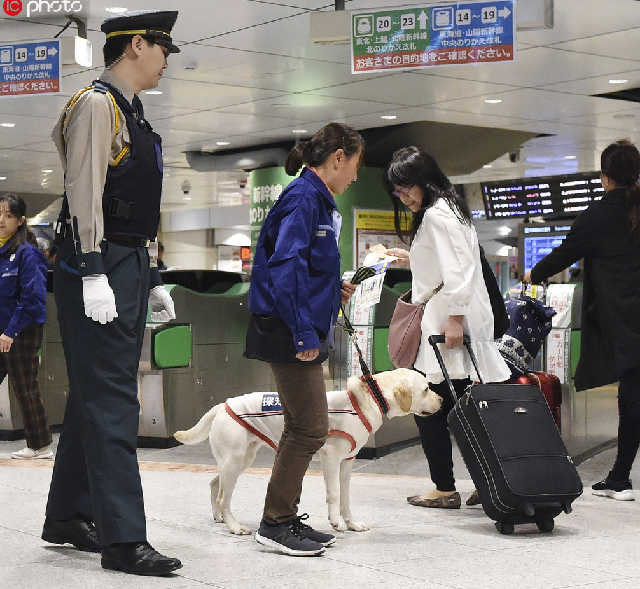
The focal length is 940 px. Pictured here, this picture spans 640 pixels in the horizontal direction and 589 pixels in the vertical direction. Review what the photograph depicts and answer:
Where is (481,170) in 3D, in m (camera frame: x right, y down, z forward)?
(2.67, -2.06, 15.54)

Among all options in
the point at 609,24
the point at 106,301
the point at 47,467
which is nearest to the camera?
the point at 106,301

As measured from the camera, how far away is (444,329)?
4117 millimetres

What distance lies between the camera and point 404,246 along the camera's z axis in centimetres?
1287

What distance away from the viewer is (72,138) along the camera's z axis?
2.96m

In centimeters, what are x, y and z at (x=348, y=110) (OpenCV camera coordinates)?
(32, -206, 1055)

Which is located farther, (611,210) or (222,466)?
(611,210)

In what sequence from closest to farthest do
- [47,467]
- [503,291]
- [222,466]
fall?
[222,466] → [47,467] → [503,291]

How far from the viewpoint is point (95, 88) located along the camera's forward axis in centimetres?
303

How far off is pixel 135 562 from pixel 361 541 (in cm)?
103

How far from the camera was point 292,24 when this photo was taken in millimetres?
7132

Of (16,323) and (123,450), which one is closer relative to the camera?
(123,450)

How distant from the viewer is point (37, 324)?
6.31 meters

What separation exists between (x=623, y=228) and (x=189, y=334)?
12.8 ft

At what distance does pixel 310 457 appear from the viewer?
345 centimetres

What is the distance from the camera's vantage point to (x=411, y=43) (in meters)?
5.91

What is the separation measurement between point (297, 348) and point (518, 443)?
1.16m

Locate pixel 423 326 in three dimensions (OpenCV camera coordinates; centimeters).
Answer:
(47, 14, 422)

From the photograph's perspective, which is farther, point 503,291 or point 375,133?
point 503,291

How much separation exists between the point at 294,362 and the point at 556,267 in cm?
184

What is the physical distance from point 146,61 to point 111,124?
0.32m

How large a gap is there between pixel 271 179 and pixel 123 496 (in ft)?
33.4

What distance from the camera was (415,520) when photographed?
13.6ft
